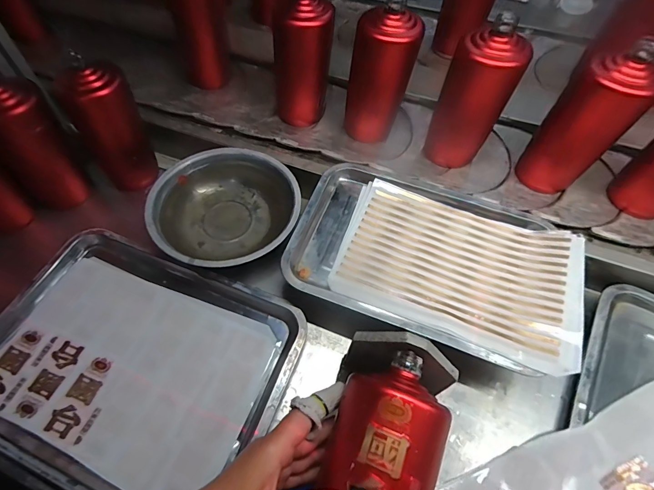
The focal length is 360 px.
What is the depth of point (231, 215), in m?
0.47
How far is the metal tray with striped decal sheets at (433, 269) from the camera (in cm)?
43.2
